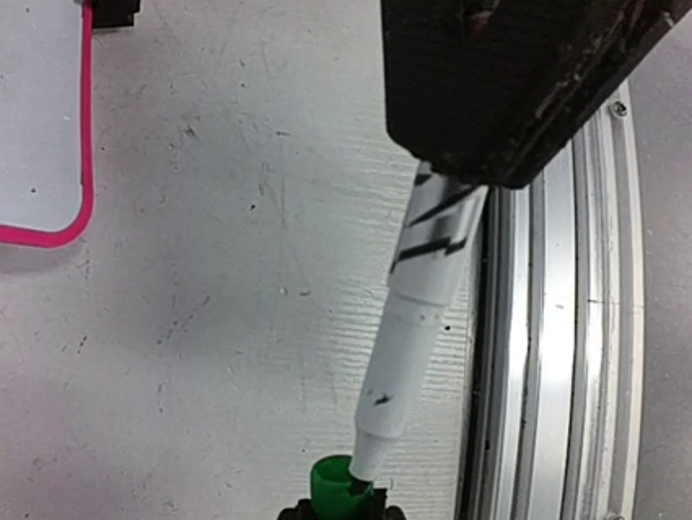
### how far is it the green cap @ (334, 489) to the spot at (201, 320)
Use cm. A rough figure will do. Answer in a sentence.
My estimate is 17 cm.

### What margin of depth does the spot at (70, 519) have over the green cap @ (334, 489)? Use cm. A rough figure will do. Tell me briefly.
Roughly 13 cm farther from the camera.

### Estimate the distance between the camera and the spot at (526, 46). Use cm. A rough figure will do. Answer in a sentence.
It's roughly 6 cm from the lens.

